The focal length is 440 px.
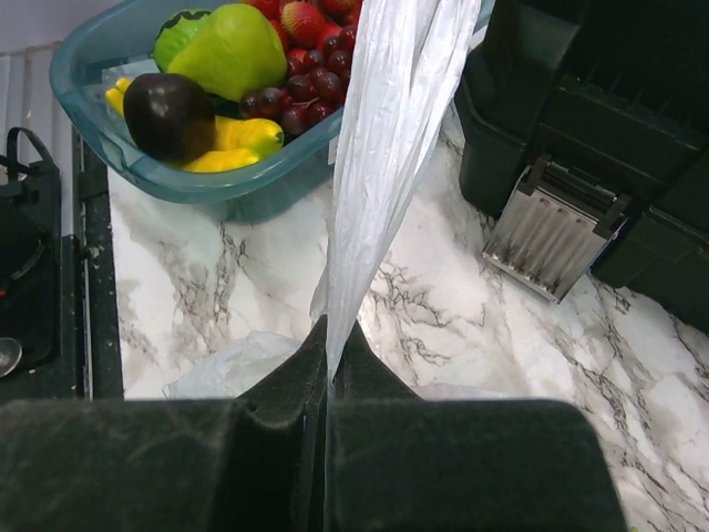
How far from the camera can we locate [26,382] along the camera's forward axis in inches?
11.82

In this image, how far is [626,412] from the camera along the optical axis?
277 mm

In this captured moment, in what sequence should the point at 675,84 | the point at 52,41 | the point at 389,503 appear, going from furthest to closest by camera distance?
the point at 52,41 → the point at 675,84 → the point at 389,503

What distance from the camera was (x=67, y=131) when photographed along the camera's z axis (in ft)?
1.401

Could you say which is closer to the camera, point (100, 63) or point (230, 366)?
point (230, 366)

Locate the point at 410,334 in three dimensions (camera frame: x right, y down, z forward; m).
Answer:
(0.038, 0.047, 0.309)

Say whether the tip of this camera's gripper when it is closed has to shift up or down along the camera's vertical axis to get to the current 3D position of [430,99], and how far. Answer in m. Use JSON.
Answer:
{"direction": "up", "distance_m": 0.059}

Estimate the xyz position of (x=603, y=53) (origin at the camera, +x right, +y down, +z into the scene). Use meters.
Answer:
(0.120, -0.105, 0.210)

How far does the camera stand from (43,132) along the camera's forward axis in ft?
1.400

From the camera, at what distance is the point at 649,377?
0.944ft

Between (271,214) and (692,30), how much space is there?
0.921ft

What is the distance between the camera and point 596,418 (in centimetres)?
27.6

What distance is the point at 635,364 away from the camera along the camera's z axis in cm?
29.3

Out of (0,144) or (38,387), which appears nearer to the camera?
(38,387)

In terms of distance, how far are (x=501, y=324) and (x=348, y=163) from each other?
0.241m

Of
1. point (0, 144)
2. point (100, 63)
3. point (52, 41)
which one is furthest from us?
point (52, 41)

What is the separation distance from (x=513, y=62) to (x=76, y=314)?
34.4 centimetres

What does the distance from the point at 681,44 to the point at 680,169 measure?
0.055 m

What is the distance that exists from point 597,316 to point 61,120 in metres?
0.521

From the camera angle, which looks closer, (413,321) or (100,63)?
(413,321)

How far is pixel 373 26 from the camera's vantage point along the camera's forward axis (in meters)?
0.096

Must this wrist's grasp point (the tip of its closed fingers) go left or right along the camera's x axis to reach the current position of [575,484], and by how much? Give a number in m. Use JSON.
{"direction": "right", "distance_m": 0.021}

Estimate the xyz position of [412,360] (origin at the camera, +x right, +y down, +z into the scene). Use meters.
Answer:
(0.038, 0.063, 0.299)

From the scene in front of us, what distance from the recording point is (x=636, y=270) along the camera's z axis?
0.949ft

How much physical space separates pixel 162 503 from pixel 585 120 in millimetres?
254

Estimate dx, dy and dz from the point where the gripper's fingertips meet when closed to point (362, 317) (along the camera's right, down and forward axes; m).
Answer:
(0.010, 0.016, 0.168)

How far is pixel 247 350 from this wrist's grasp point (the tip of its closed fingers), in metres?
0.032
